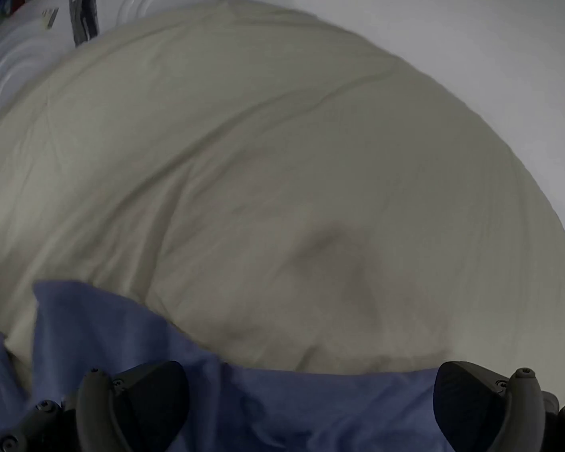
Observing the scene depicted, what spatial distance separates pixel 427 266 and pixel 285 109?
181 mm

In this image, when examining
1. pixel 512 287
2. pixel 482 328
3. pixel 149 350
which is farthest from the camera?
pixel 512 287

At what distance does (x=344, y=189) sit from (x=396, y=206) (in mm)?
44

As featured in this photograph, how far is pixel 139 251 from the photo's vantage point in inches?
4.58

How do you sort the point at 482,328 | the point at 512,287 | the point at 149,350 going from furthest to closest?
1. the point at 512,287
2. the point at 482,328
3. the point at 149,350

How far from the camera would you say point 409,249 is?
0.14 m

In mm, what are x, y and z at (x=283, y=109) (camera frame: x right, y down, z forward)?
(-2, -109, 197)

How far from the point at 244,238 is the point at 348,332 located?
78mm

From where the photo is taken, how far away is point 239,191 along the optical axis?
5.69 inches

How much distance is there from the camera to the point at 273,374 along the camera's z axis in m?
0.09

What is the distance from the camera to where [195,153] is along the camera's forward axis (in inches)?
6.17

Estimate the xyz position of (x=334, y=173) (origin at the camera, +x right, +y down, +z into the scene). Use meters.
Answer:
(0.038, -0.040, 0.165)

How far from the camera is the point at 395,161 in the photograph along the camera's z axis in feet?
0.61

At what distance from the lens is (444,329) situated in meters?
0.12

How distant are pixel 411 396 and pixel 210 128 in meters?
0.23

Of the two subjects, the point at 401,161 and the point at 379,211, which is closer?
the point at 379,211

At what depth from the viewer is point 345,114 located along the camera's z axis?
211mm

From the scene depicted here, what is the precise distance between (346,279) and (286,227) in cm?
4.7

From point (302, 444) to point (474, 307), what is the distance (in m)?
0.16

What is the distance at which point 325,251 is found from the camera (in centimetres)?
13.2

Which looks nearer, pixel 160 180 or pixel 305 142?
pixel 160 180

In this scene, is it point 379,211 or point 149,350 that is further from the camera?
point 379,211

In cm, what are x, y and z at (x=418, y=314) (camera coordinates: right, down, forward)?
(8.6, 5.5, 11.9)
